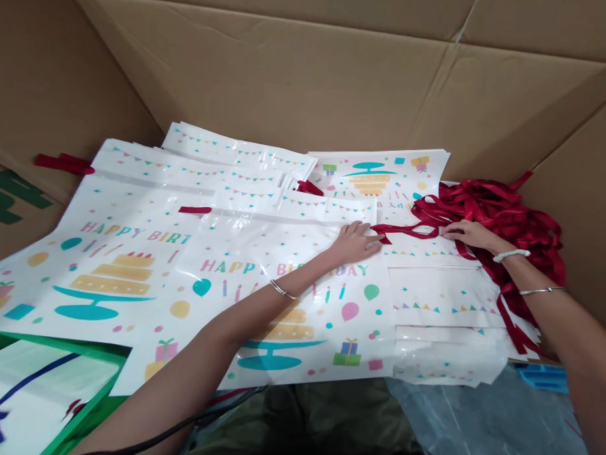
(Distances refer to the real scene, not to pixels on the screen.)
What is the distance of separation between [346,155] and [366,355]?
2.052 ft

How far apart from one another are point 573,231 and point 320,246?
1.888 ft

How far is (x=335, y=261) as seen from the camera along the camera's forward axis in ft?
1.294

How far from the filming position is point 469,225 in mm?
384

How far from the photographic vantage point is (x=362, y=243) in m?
0.404

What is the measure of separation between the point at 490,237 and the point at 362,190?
0.382m

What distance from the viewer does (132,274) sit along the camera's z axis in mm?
457

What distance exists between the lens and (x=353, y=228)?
0.446 m

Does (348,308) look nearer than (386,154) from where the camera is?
Yes

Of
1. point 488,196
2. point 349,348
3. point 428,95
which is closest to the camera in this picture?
point 349,348

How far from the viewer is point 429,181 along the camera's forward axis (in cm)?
56.9

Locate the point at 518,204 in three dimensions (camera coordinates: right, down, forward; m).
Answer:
(0.576, -0.086, 0.448)

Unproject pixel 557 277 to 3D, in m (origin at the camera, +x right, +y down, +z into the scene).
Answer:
(0.539, 0.143, 0.334)

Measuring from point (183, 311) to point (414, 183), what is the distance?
2.235 ft

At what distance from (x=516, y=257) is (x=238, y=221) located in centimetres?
56.0

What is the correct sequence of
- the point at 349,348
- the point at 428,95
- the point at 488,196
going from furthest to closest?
the point at 488,196 > the point at 428,95 > the point at 349,348

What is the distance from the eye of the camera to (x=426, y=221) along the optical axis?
49.5cm

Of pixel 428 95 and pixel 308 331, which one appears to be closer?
pixel 308 331

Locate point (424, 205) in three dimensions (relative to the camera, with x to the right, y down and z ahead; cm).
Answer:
(34.4, -8.3, 53.2)

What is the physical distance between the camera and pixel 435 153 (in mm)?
503

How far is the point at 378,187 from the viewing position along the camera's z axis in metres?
0.623

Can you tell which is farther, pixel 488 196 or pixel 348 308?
pixel 488 196

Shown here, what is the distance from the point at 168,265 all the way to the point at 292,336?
296mm
